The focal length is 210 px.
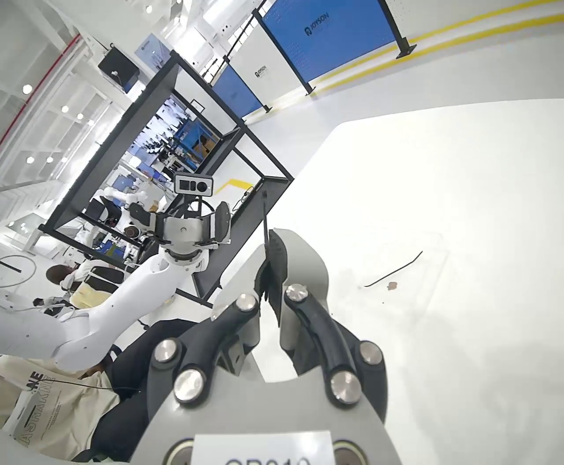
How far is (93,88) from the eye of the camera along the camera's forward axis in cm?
293.8

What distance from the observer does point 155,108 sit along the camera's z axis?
0.76 meters

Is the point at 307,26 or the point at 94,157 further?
the point at 307,26

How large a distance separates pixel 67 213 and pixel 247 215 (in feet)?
2.17

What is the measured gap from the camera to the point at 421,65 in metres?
1.54

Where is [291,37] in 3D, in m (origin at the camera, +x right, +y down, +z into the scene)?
(0.175, -1.857, 2.064)

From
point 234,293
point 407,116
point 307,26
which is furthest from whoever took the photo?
point 307,26

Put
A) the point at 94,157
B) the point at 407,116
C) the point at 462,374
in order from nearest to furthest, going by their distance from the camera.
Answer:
1. the point at 462,374
2. the point at 407,116
3. the point at 94,157

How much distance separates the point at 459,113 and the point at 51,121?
4.63m

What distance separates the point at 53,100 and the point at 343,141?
13.747ft

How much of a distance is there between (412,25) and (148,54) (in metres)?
2.34

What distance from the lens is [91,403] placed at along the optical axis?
0.67 m

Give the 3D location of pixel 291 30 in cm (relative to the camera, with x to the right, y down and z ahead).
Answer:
(16.2, -188.1, 200.0)

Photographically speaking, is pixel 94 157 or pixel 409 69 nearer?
pixel 94 157

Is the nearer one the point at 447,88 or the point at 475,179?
the point at 475,179

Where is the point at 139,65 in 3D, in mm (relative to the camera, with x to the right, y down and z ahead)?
(-1281, -1488, 1932)

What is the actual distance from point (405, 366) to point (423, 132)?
40.1 cm

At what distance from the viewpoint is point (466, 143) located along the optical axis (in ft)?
1.06

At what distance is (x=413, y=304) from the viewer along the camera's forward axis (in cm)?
25.6

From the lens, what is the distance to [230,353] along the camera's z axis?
0.08 m

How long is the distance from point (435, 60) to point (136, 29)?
2.56 meters

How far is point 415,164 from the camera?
36.7 cm

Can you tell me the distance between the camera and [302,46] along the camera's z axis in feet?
6.90
